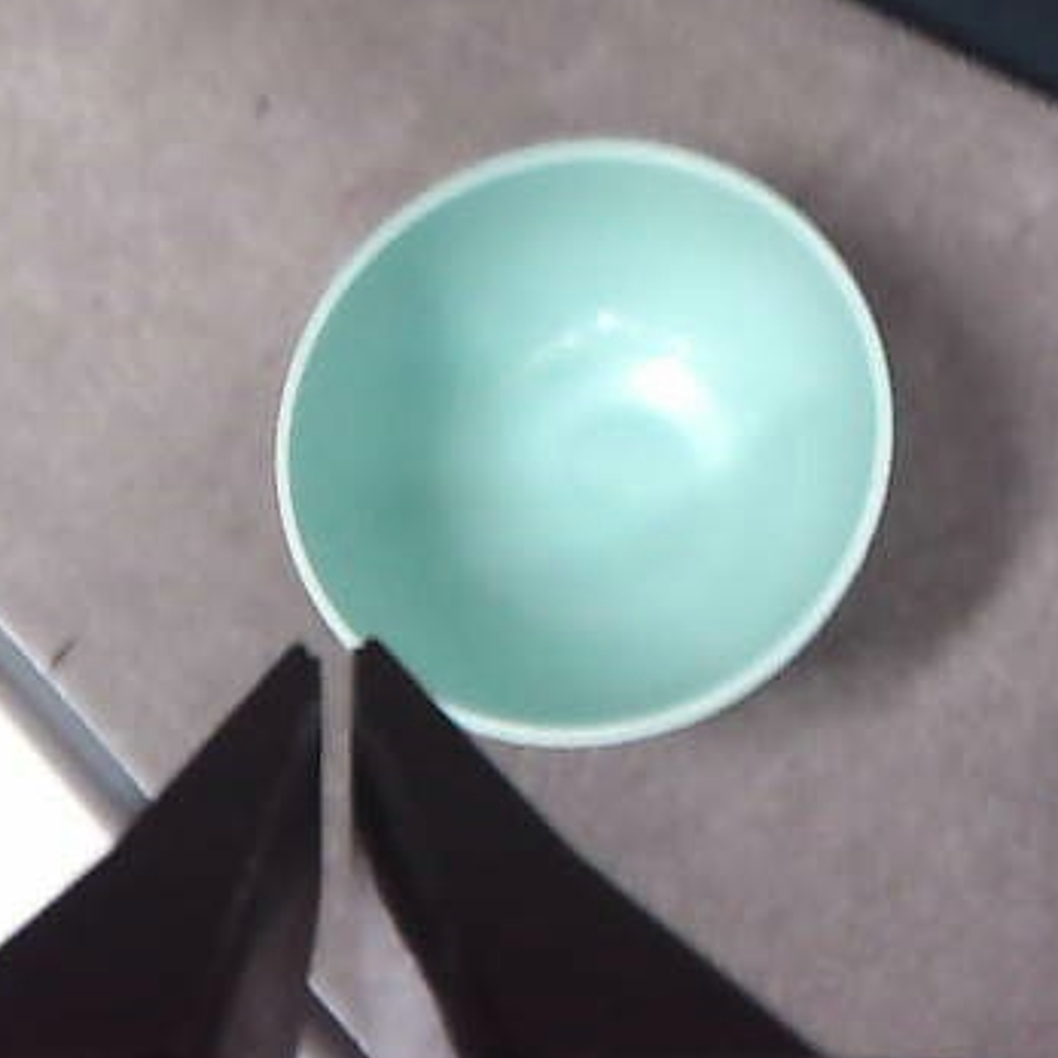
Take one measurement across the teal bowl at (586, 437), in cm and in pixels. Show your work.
Physical span ~ 12.0 cm
Opposite edges: (347, 265), (830, 612)
Span in the image = sqrt((830 - 347)**2 + (612 - 265)**2) = 595 px
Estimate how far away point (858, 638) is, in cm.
28.5
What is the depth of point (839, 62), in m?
0.329
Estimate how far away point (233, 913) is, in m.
0.079
